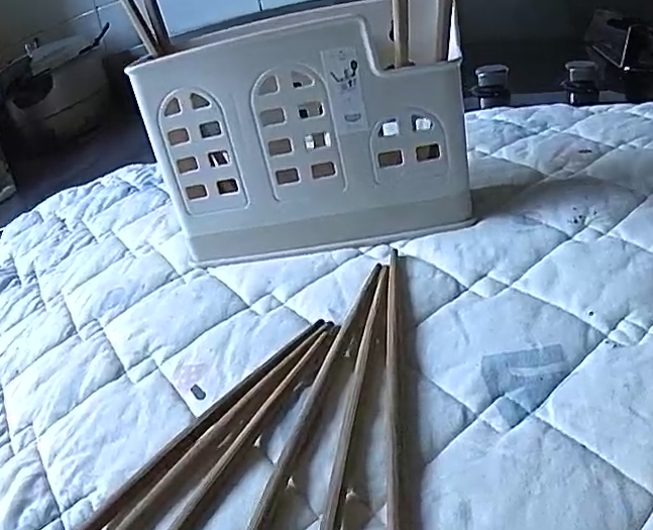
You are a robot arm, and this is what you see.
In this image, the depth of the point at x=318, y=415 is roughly 0.26 m.
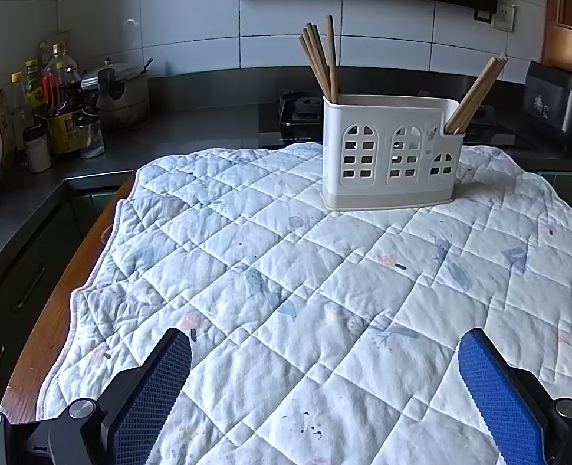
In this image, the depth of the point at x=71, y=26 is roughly 0.94 m.
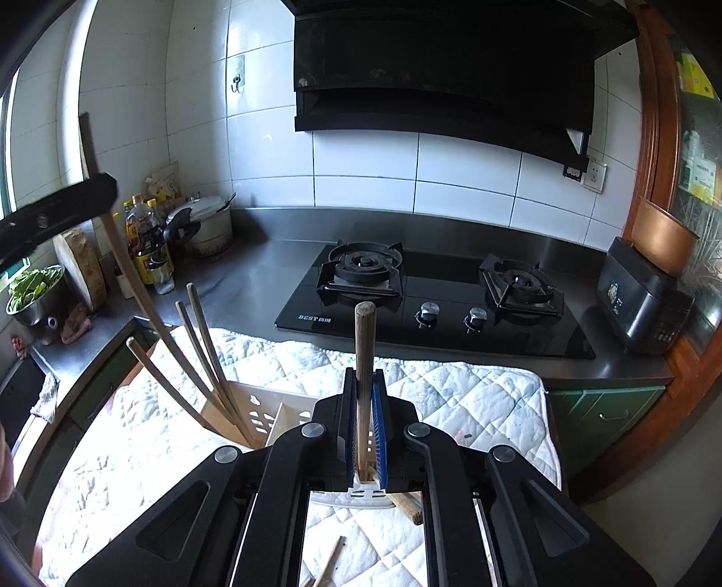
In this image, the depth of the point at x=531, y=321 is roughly 0.58 m.
